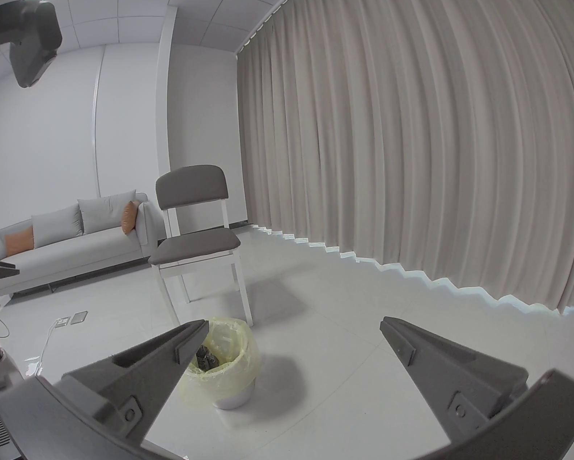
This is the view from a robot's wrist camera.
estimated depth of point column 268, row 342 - 29.9 in
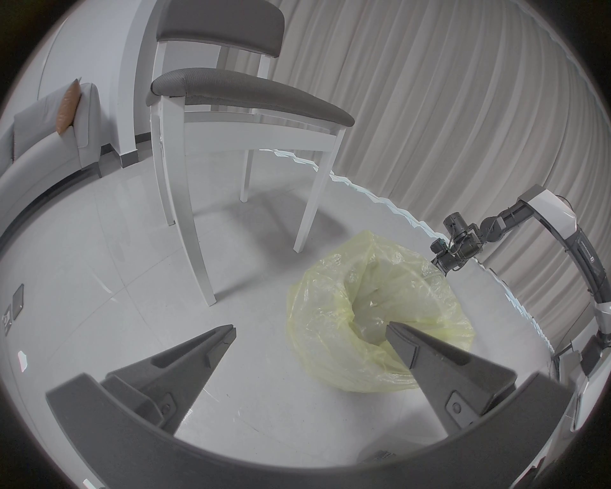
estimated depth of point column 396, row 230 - 38.4 in
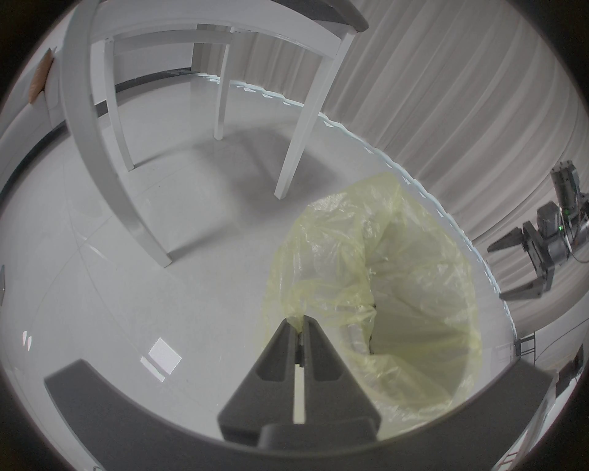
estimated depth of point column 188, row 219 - 13.0 in
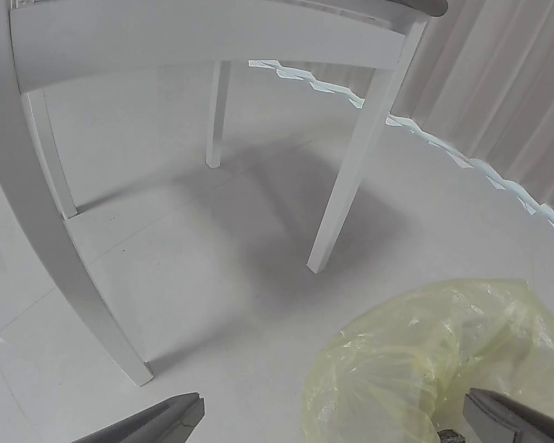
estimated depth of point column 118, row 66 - 5.3 in
